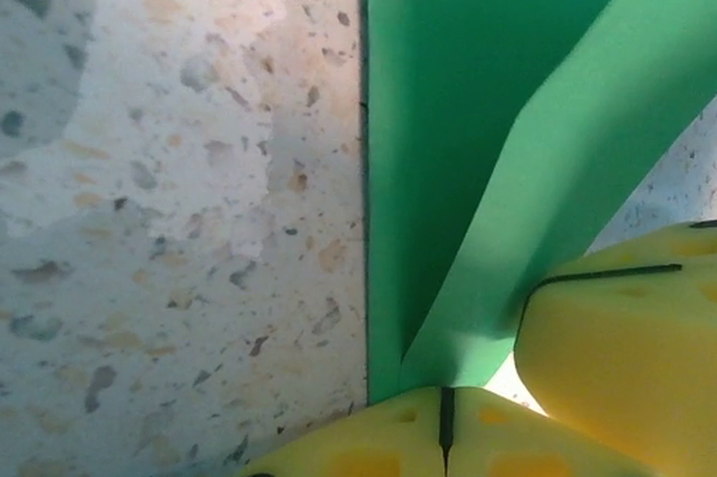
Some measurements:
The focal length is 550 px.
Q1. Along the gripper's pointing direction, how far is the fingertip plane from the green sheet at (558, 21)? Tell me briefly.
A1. Something like 25 mm.

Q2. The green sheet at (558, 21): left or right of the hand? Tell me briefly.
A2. Should be right.

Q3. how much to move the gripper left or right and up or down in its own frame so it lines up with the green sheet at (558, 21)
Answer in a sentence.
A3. Go 17 mm to the right and 60 mm up.

